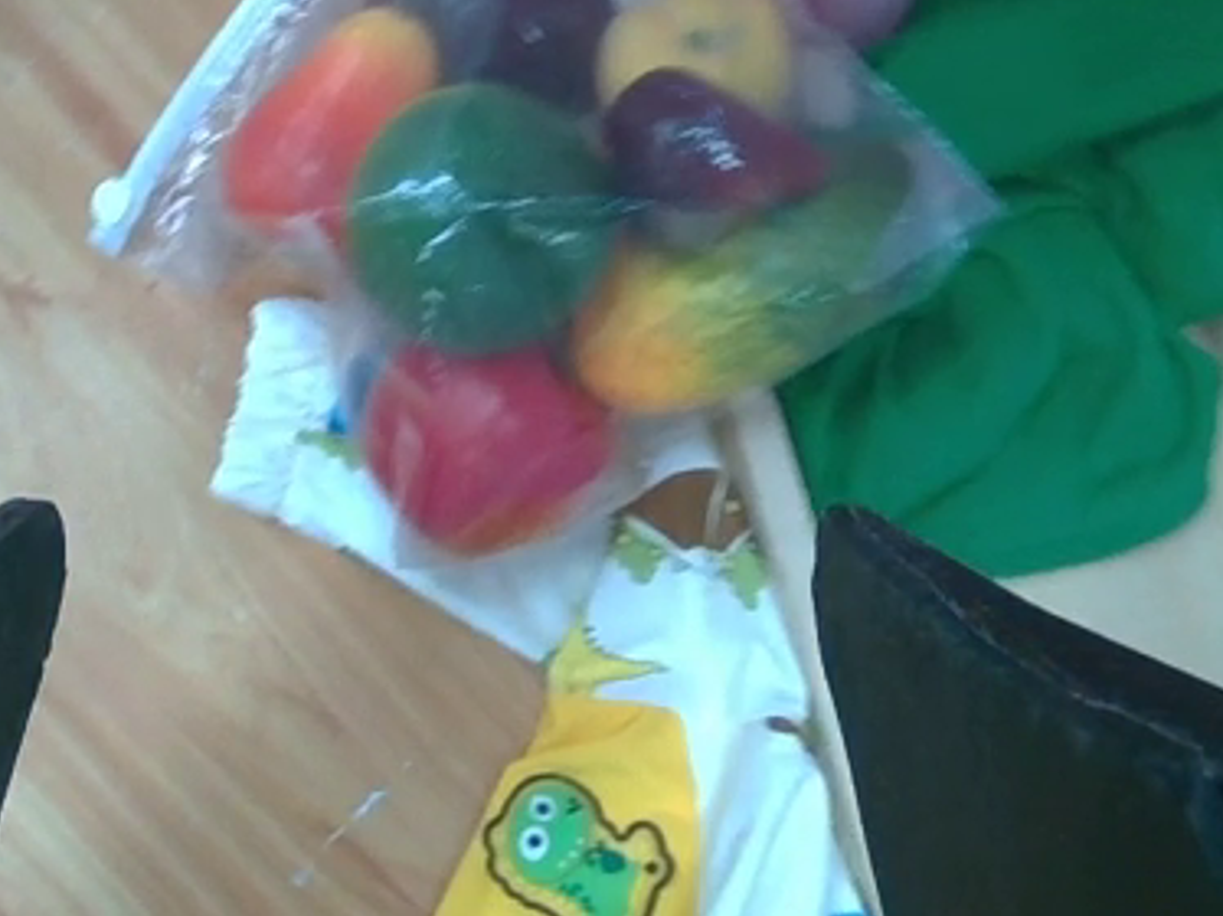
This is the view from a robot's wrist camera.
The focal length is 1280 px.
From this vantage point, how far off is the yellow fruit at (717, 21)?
398 mm.
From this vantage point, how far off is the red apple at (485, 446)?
370 mm.
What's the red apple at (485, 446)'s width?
72 mm.
